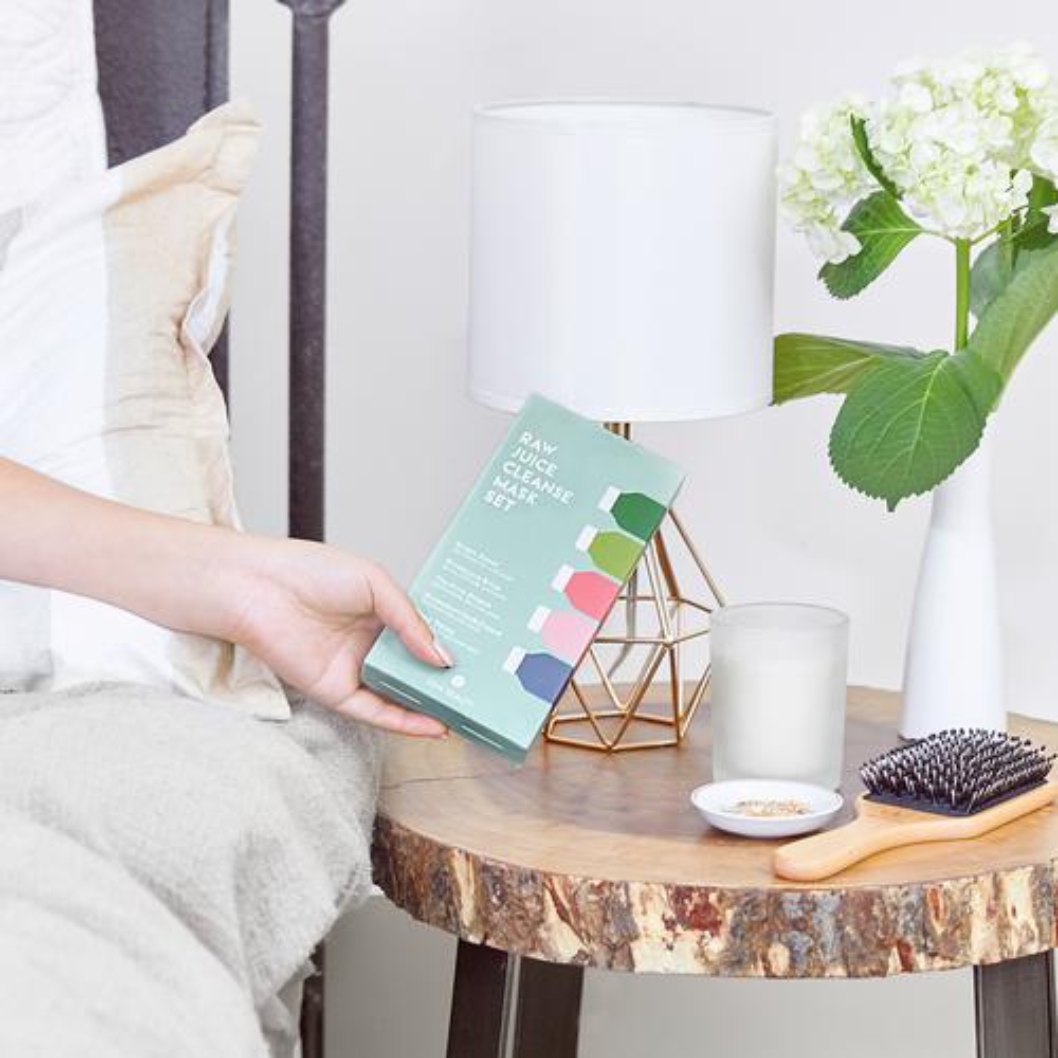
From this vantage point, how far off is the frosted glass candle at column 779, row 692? About 1.86 metres.
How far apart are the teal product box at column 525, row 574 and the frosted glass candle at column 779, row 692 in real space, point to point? I get 0.16 metres.
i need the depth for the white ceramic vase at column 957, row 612 I'd estimate 1.94 metres.
